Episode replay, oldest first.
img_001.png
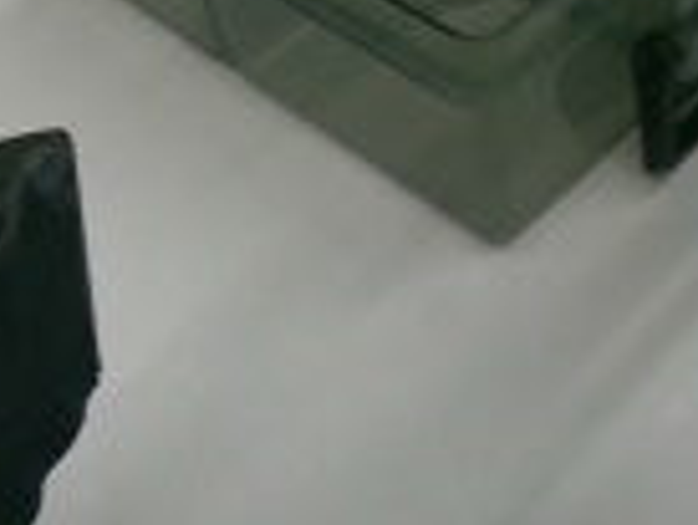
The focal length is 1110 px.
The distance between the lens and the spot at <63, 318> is 96 mm.
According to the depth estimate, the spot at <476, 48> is 131 mm from the camera.
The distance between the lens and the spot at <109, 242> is 177 mm.
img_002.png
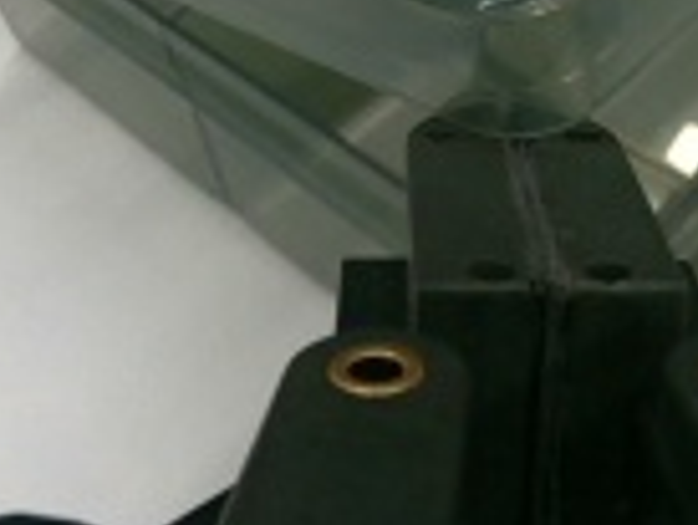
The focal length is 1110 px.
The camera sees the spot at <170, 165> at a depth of 180 mm.
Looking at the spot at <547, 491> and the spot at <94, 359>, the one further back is the spot at <94, 359>.
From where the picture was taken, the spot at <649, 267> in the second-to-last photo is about 155 mm away.
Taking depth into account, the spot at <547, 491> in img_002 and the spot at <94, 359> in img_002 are 92 mm apart.
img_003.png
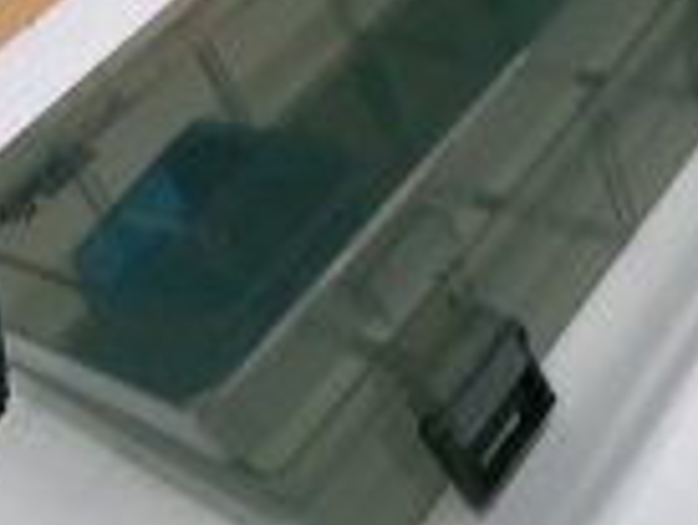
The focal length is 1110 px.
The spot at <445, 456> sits 194 mm from the camera.
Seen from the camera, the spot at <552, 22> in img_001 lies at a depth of 134 mm.
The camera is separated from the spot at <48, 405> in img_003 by 264 mm.
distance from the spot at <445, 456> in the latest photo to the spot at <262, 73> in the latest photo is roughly 157 mm
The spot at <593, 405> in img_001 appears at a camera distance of 143 mm.
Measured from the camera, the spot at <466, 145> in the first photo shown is 146 mm away.
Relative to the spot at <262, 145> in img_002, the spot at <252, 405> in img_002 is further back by 23 mm.
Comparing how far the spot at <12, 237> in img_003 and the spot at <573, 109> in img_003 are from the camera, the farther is the spot at <12, 237> in img_003.
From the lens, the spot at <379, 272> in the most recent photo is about 178 mm away.
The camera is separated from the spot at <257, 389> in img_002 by 152 mm.
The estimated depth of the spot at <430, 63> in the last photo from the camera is 273 mm.
